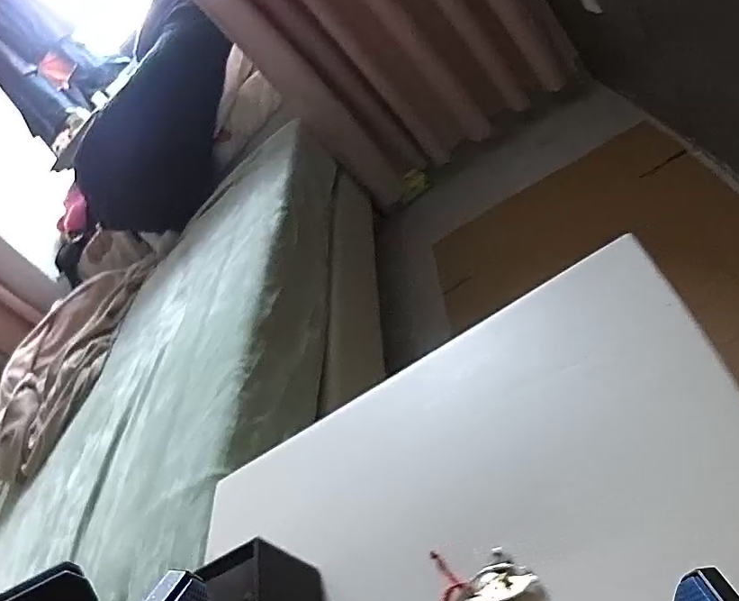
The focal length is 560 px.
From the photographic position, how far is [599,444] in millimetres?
272

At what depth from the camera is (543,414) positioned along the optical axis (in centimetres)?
31.5

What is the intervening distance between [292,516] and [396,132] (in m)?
1.45

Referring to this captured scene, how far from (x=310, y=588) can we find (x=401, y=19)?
58.93 inches

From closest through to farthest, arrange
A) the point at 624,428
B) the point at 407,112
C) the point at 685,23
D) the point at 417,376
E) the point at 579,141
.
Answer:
the point at 624,428
the point at 417,376
the point at 685,23
the point at 579,141
the point at 407,112

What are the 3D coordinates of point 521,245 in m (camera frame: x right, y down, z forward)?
(0.343, -0.133, 1.242)

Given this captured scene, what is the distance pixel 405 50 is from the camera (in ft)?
4.94

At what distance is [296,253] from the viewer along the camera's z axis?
1.04m

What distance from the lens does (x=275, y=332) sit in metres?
0.81

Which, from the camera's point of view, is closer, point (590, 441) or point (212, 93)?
point (590, 441)

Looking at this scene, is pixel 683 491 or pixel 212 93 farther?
pixel 212 93

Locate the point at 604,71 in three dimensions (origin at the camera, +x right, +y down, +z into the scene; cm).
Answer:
(64.8, -70.2, 143.1)

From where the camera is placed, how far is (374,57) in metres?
1.53

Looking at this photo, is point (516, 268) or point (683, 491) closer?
point (683, 491)

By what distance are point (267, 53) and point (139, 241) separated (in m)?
0.86

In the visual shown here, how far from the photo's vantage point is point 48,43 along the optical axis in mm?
1874

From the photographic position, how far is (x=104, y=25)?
88.50 inches

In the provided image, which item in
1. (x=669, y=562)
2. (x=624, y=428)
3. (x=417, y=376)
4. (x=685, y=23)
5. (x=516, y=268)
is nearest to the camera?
(x=669, y=562)

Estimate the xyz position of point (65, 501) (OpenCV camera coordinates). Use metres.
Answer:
(-0.595, 0.345, 0.899)

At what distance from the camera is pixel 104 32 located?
88.87 inches

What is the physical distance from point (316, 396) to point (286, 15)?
3.871 feet

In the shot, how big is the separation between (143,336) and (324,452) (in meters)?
0.87

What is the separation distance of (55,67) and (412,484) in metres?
2.43
